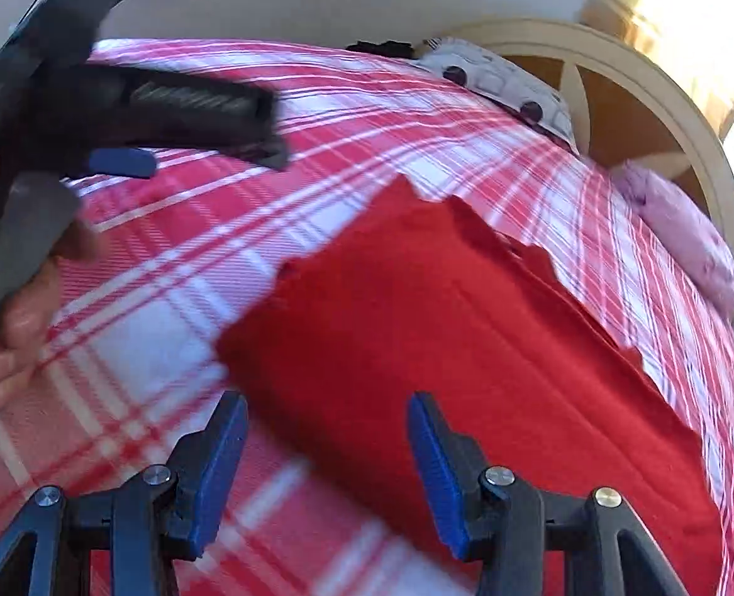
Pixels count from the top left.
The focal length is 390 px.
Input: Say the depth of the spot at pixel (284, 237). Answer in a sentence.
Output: The camera's distance to the spot at pixel (284, 237) comes out to 0.241 meters.
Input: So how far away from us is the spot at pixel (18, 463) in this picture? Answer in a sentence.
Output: The spot at pixel (18, 463) has a depth from the camera of 0.090 meters.
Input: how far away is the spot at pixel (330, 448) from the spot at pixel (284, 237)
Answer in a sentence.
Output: The actual distance between the spot at pixel (284, 237) and the spot at pixel (330, 448) is close to 0.141 meters.
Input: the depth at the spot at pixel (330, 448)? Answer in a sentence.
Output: The distance from the camera to the spot at pixel (330, 448) is 0.149 meters.
